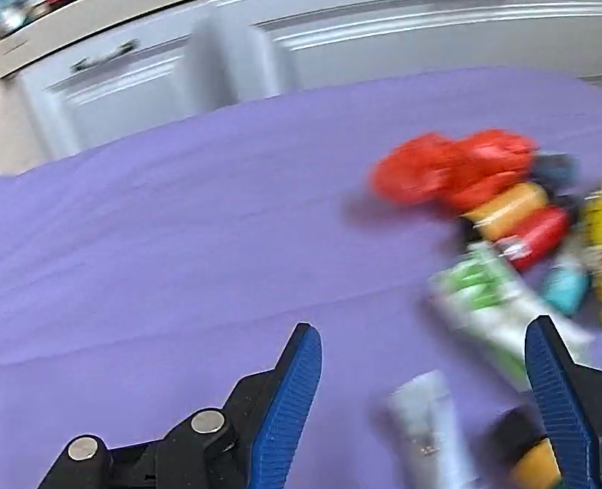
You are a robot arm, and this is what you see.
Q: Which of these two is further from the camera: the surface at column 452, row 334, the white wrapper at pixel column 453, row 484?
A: The surface at column 452, row 334
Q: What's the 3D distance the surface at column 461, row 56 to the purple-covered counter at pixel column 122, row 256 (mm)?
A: About 546 mm
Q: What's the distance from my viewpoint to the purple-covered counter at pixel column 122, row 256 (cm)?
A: About 31.8 cm
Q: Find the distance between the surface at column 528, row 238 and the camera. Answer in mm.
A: About 208 mm
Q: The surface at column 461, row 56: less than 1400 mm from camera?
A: Yes
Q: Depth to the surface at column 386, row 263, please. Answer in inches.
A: About 9.8 in
